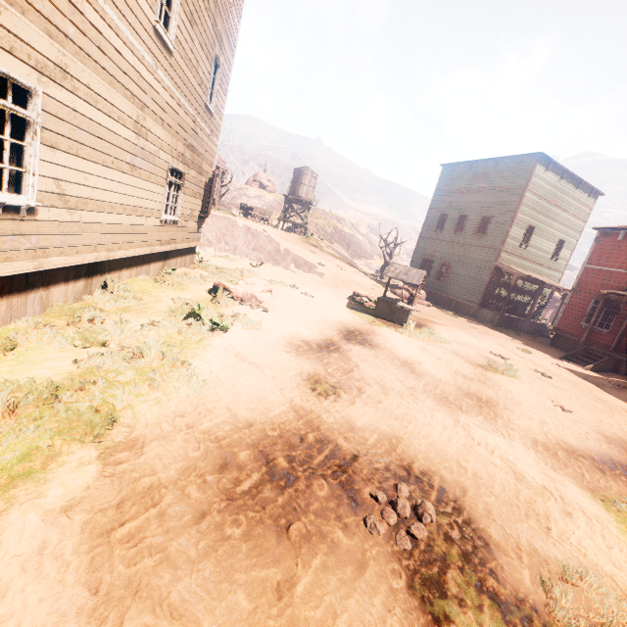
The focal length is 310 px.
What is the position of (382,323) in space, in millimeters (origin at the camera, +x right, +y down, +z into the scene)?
(2716, 405, 12328)

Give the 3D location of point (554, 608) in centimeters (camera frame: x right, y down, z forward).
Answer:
(203, 248, 263)

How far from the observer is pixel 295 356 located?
6.68 metres

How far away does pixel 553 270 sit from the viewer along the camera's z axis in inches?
948

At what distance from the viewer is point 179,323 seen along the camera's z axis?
6.25 metres

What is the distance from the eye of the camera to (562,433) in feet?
20.6

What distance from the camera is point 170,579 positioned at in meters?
2.16

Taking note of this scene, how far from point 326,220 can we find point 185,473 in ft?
161

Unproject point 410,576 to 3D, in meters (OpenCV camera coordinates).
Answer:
(0.82, 2.22, 2.65)

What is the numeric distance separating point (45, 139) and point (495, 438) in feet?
27.5

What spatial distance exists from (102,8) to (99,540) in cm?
716

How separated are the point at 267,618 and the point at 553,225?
28.0 metres

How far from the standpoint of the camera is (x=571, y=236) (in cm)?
2366

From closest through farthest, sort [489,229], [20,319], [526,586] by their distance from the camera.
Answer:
[526,586], [20,319], [489,229]

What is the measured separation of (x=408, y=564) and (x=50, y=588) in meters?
2.62

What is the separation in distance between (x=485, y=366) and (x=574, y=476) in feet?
16.8

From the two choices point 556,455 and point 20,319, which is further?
point 556,455

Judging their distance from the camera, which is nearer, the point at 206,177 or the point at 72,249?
the point at 72,249

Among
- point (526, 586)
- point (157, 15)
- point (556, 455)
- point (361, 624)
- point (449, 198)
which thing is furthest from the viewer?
point (449, 198)

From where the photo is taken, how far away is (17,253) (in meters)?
4.45

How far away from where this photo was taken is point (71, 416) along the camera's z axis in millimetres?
3250

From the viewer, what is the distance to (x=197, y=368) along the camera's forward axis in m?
5.03

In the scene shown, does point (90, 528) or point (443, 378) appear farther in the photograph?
point (443, 378)
